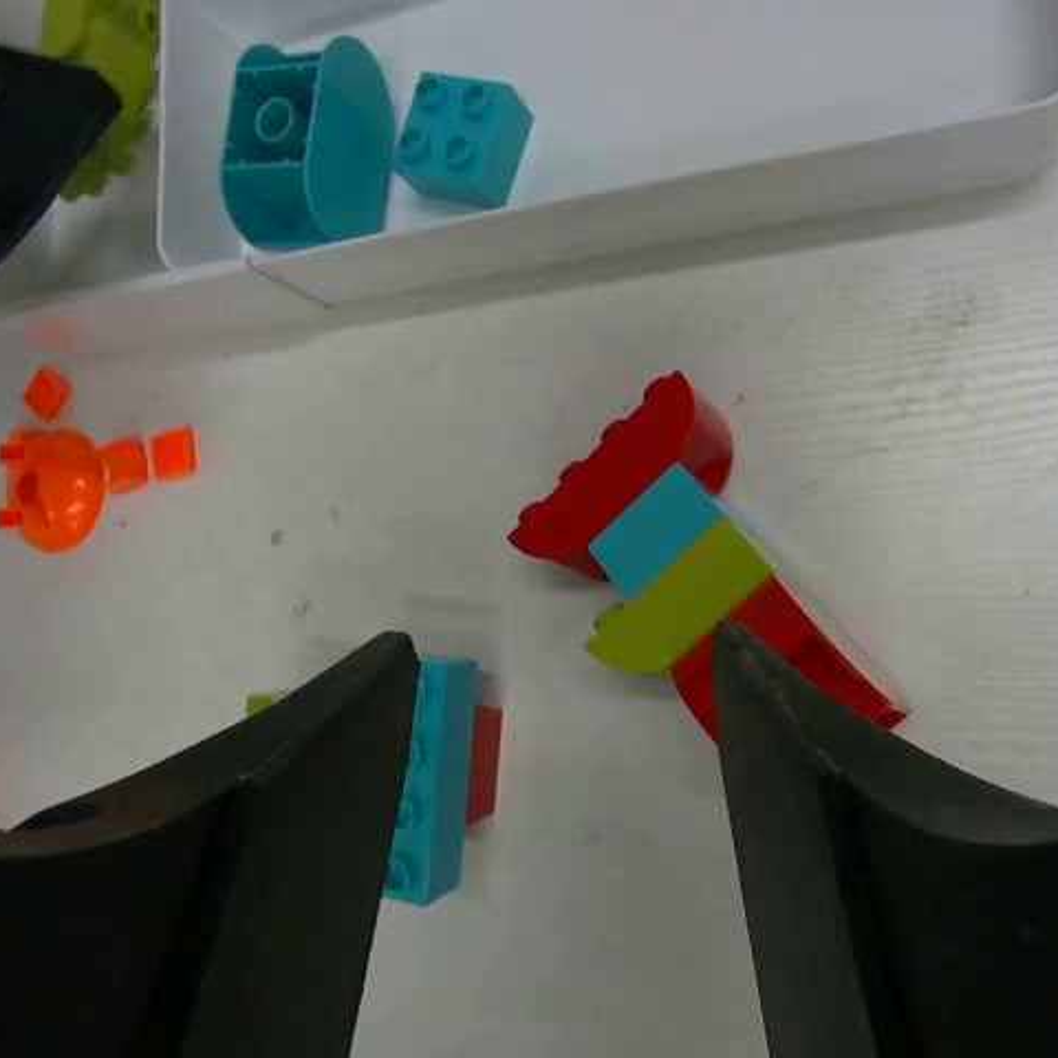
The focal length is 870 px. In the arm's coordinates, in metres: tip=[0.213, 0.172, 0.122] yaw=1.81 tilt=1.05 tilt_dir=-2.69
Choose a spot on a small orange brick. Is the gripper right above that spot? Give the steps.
Small orange brick: at (47, 391)
Spot straight below the gripper: (662, 650)
Offset right in the image ≈ -0.250 m
Offset up in the image ≈ 0.102 m
Image right, in the arm's axes = (cos(yaw), sin(yaw)) = (cos(1.81), sin(1.81)) = (-0.237, 0.972)
Image up, in the arm's axes = (-sin(yaw), cos(yaw)) = (-0.972, -0.237)
Move = offset right × image right + offset up × image up = -0.250 × (-0.237, 0.972) + 0.102 × (-0.972, -0.237) = (-0.040, -0.267) m
New position = tip + move = (0.213, 0.172) + (-0.040, -0.267) = (0.173, -0.095) m
Distance to move = √((-0.040)² + (-0.267)²) = 0.270 m
Lined up (within 0.02 m)? 0.270 ≥ 0.02, so no
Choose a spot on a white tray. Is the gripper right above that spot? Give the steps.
White tray: at (699, 120)
Spot straight below the gripper: (662, 650)
Offset right in the image ≈ 0.007 m
Offset up in the image ≈ 0.154 m
Image right, in the arm's axes = (cos(yaw), sin(yaw)) = (cos(1.81), sin(1.81)) = (-0.237, 0.972)
Image up, in the arm's axes = (-sin(yaw), cos(yaw)) = (-0.972, -0.237)
Move = offset right × image right + offset up × image up = 0.007 × (-0.237, 0.972) + 0.154 × (-0.972, -0.237) = (-0.151, -0.030) m
New position = tip + move = (0.213, 0.172) + (-0.151, -0.030) = (0.062, 0.142) m
Distance to move = √((-0.151)² + (-0.030)²) = 0.154 m
Lined up (within 0.02 m)? 0.154 ≥ 0.02, so no
